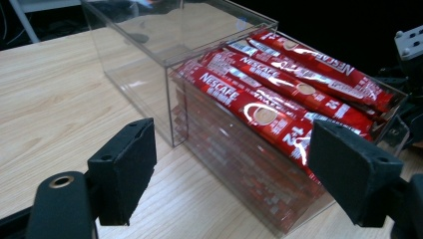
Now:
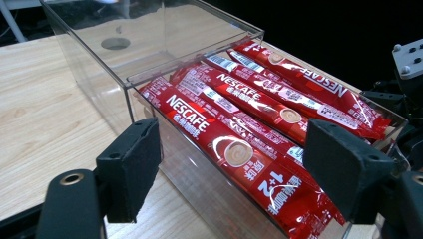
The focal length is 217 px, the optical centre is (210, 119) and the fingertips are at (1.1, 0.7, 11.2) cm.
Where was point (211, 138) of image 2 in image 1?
[242, 104]
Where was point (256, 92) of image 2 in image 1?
[275, 71]
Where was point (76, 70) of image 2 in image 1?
[107, 61]
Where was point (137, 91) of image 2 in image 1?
[174, 70]
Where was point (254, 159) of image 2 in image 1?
[279, 118]
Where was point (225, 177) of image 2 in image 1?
[255, 134]
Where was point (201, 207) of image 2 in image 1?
[225, 175]
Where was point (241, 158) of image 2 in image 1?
[268, 118]
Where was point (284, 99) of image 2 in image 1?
[299, 76]
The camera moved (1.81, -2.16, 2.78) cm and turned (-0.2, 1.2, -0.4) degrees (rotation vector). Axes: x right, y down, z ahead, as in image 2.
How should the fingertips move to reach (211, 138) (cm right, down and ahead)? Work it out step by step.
Same point in image 1: (242, 104)
Lens distortion: small
With the camera's turn undone = (242, 104) rotated by (0.2, -1.2, 0.4) degrees = (237, 103)
Disparity in y = 103 − 138 = -35 px
Pixels from centre = 103 − 119 = -16 px
Depth = (focal length × move down − pixels from centre × move ahead) / disparity = (217 × (-2.16) − (-16) × 2.78) / (-35) = (-468.72 − (-44.48)) / (-35) = -424.24 / (-35) = 12.1 cm
Right of the camera = (x − centre x) × depth / focal length = (211 − 210) × 12.1 / 217 = 0.1 cm
Down from the camera = (y − centre y) × depth / focal length = (138 − 119) × 12.1 / 217 = 1.1 cm
Offset = (right, down, depth) − fingertips = (0.1, 1.1, 12.1) − (1.1, 0.7, 11.2) = (-1.0, 0.4, 0.9) cm
Would the fingertips close on that exact spot? maybe
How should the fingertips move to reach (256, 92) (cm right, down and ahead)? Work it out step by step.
Same point in image 1: (275, 71)
Lens distortion: small
With the camera's turn undone = (275, 71) rotated by (0.2, -1.2, 0.4) degrees = (270, 71)
Disparity in y = 71 − 92 = -21 px
Pixels from centre = 71 − 119 = -48 px
Depth = (focal length × move down − pixels from centre × move ahead) / disparity = (217 × (-2.16) − (-48) × 2.78) / (-21) = (-468.72 − (-133.44)) / (-21) = -335.28 / (-21) = 16.0 cm
Right of the camera = (x − centre x) × depth / focal length = (256 − 210) × 16.0 / 217 = 3.4 cm
Down from the camera = (y − centre y) × depth / focal length = (92 − 119) × 16.0 / 217 = -2.0 cm
Offset = (right, down, depth) − fingertips = (3.4, -2.0, 16.0) − (1.1, 0.7, 11.2) = (2.3, -2.7, 4.8) cm
Would the fingertips close on that exact spot? no
